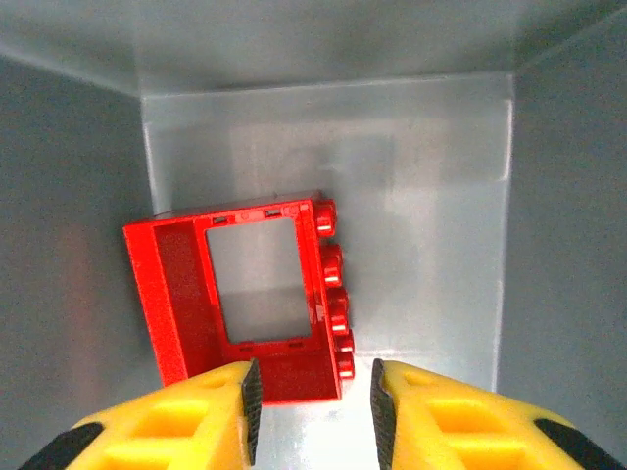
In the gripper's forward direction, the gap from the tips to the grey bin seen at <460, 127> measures 64 millimeters.
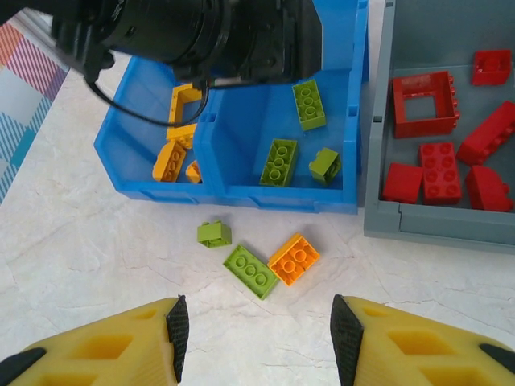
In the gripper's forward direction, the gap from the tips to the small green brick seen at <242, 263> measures 226 millimeters.
